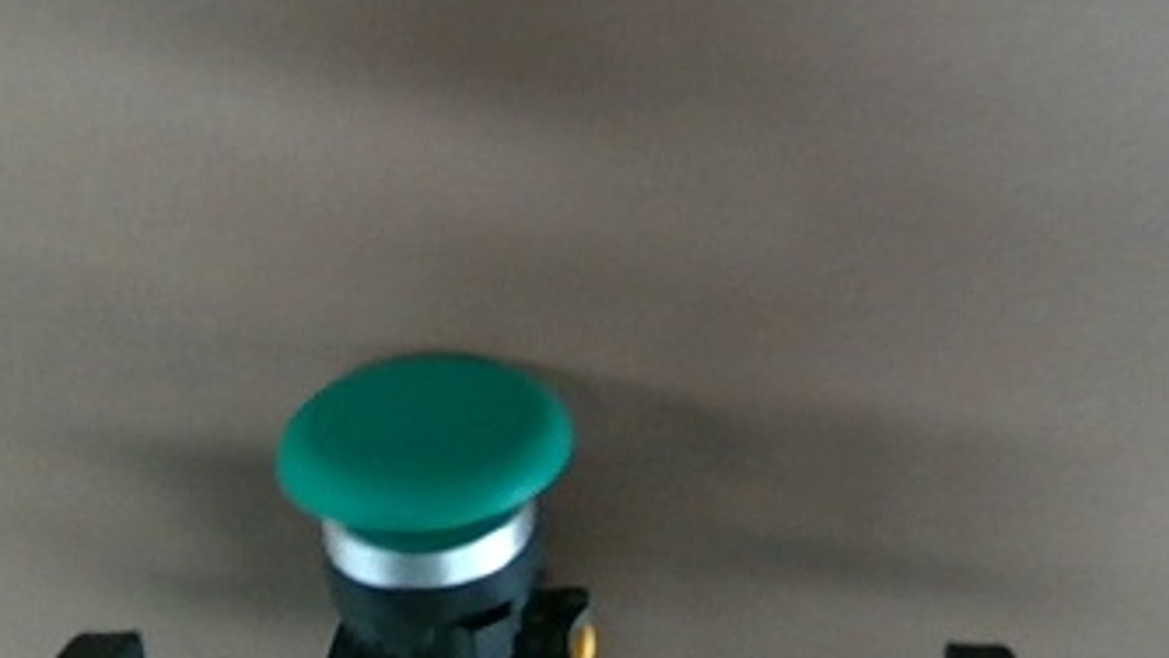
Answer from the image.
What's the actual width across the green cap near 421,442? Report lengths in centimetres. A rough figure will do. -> 4 cm, roughly.
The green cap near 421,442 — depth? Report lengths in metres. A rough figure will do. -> Around 0.18 m.
